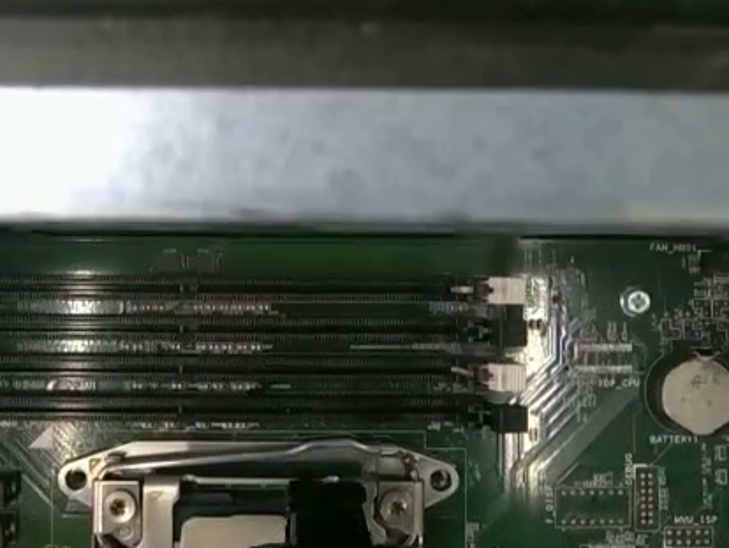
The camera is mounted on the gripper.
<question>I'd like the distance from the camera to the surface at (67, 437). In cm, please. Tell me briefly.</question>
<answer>17.4 centimetres.</answer>
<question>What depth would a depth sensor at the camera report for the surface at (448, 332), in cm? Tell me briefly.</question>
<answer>I'd say 18.4 centimetres.</answer>
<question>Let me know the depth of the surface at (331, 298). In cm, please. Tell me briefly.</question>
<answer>Looks like 18.2 centimetres.</answer>
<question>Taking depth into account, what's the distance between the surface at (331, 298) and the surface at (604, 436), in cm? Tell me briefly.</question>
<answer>Somewhere around 8.1 centimetres.</answer>
